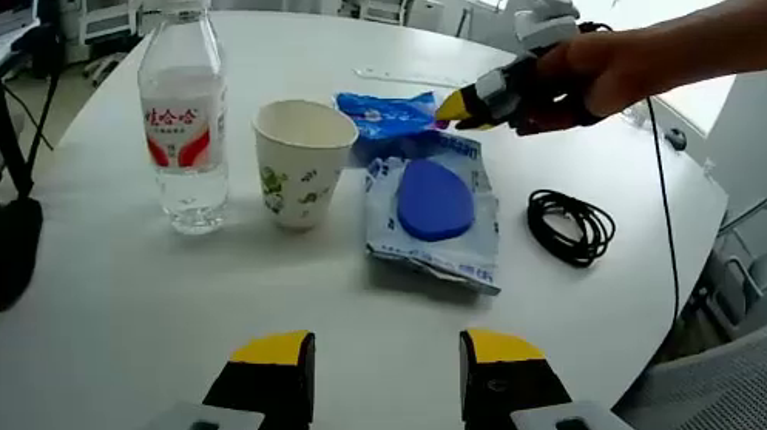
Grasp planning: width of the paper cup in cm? 5.8
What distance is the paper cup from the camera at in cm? 19.0
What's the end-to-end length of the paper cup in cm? 9.1
